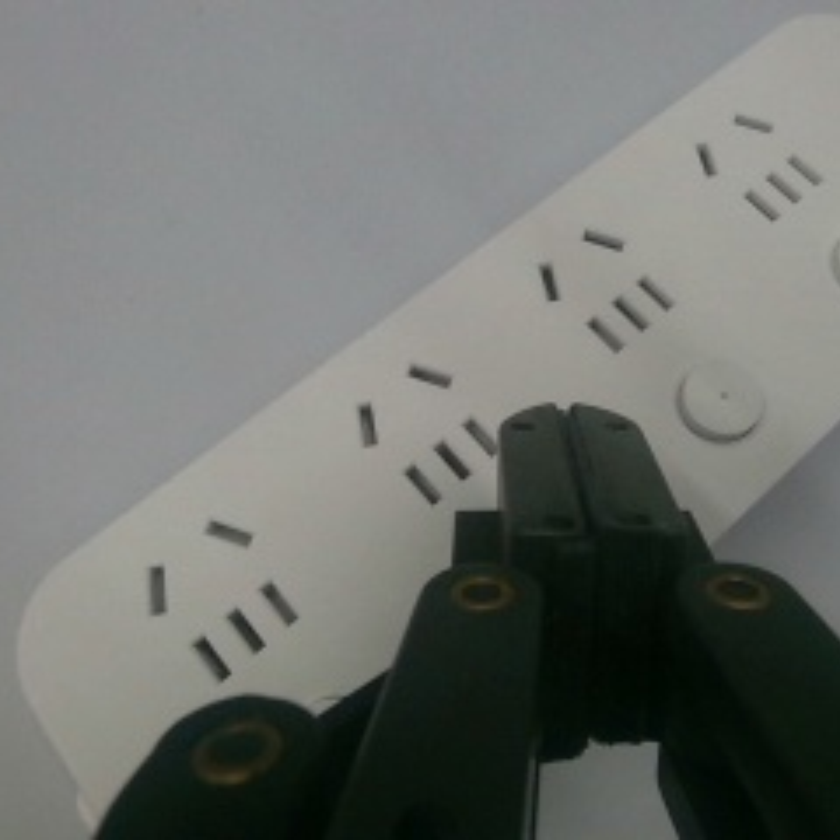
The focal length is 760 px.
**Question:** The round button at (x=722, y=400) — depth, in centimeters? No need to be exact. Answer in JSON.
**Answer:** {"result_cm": 13}

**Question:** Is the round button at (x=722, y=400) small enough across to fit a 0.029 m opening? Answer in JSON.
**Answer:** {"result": true}

